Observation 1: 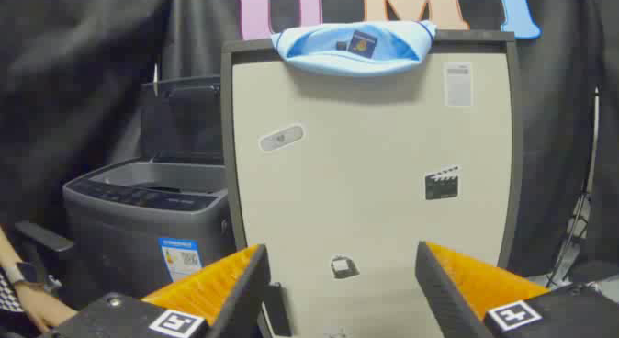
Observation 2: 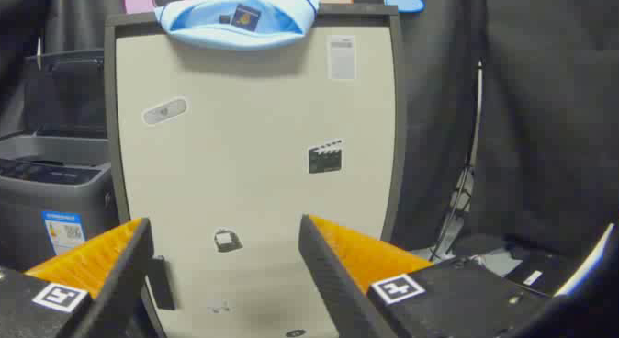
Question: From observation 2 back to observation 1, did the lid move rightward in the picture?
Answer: yes

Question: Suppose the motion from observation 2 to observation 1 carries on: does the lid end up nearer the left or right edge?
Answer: right

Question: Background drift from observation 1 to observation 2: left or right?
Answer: left

